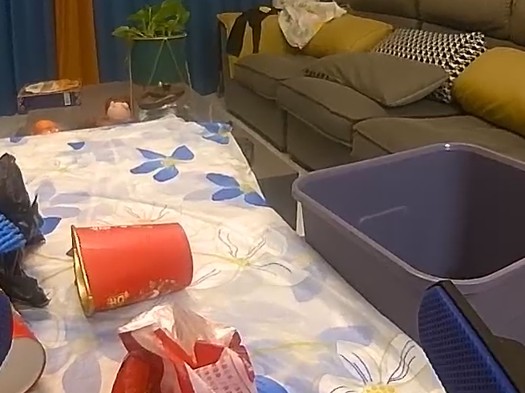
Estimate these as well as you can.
Q1. Is it true that the grey-purple plastic bin at <514, 232> is anywhere but the left half of the image?
A1. yes

Q2. Would a small pan to the right move the red cup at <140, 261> closer to the edge of the picture?
A2. yes

